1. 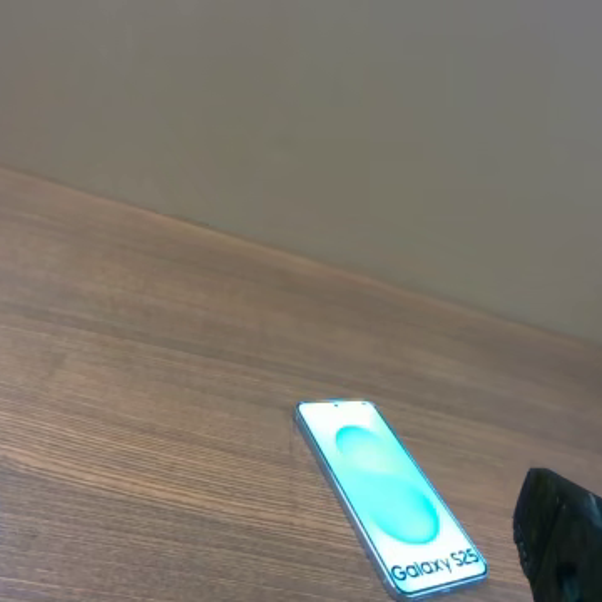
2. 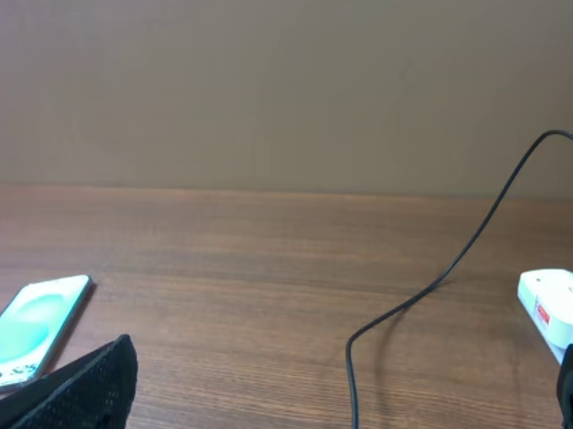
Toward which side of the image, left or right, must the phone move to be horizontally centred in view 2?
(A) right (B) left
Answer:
(A) right
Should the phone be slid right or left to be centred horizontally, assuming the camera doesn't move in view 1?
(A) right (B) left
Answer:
(B) left
